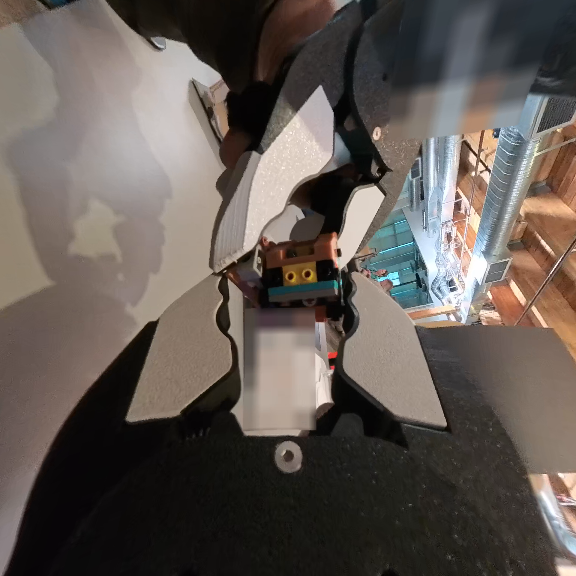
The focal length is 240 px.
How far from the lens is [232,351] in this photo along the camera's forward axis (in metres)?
0.079

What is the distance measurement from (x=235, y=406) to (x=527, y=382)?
614mm

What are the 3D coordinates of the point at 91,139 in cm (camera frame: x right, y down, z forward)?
(-17.9, -13.5, 22.0)

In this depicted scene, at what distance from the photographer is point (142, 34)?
0.210 meters

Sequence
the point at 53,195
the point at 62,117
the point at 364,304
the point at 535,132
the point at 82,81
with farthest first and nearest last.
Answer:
the point at 535,132
the point at 82,81
the point at 62,117
the point at 53,195
the point at 364,304

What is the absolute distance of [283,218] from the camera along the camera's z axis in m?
0.654

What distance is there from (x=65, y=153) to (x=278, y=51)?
0.188m

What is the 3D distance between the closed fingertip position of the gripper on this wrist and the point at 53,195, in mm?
188

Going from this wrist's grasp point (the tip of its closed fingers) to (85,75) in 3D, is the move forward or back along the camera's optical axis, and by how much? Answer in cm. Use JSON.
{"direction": "forward", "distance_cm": 8.7}

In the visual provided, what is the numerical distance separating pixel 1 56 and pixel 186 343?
268 millimetres

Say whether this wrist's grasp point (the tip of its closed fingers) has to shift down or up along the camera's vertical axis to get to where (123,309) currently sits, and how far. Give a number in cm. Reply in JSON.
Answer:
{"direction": "down", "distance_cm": 2.7}

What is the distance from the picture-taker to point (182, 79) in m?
0.389

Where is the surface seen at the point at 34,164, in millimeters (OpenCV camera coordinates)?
(-184, -89, 175)

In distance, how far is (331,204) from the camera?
14.8 centimetres

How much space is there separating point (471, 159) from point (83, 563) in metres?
6.056

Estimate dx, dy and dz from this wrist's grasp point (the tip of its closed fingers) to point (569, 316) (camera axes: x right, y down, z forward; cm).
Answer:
(401.1, 41.3, 330.2)

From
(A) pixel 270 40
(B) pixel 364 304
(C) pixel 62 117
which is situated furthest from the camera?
(C) pixel 62 117

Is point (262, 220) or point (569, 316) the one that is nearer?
point (262, 220)

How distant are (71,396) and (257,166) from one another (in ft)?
0.617

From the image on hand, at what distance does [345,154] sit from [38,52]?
0.883ft

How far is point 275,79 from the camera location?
10.0 cm

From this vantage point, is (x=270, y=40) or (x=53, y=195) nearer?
(x=270, y=40)

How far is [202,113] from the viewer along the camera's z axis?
421mm

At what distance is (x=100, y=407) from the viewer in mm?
62

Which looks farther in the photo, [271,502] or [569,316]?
[569,316]

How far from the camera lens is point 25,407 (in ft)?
0.457

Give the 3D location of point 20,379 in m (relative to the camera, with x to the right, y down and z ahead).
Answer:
(-0.156, 0.054, 0.141)
